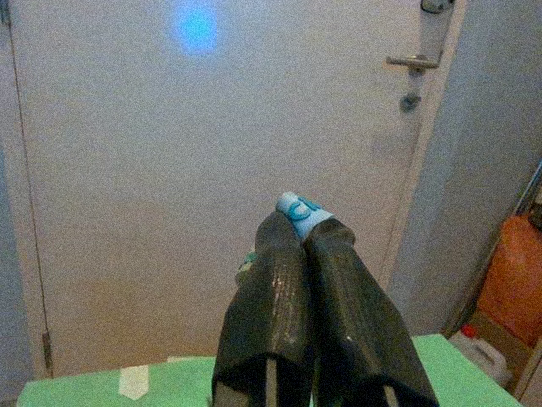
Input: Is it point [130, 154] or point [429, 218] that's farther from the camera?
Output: point [429, 218]
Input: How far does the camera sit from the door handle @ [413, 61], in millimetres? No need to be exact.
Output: 792mm
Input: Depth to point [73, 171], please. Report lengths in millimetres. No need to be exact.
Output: 712mm
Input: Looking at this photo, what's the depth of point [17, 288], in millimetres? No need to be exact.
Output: 771mm
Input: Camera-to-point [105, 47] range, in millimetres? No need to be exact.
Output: 646mm
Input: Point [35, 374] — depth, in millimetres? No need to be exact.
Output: 856mm
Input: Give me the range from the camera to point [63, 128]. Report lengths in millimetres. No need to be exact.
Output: 678mm
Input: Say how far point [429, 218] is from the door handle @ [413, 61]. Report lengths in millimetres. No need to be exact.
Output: 444mm
